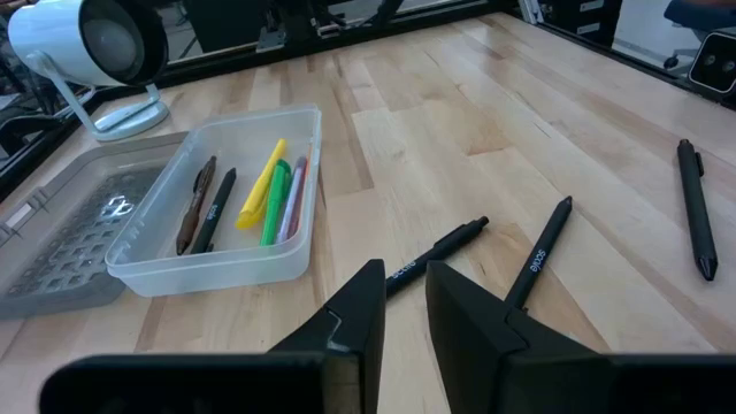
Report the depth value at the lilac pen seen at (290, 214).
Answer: 29.6 cm.
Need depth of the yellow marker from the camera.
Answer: 30.3 cm.
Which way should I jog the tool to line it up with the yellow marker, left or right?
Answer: Left.
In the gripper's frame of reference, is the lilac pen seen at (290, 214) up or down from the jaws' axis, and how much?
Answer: Down: 4.9 cm.
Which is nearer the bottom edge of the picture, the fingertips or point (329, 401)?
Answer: Point (329, 401).
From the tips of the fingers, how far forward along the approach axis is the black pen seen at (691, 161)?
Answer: 17.8 cm.
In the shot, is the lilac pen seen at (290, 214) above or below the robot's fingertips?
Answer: Above.
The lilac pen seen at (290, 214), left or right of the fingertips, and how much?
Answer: Left: 7.5 cm.
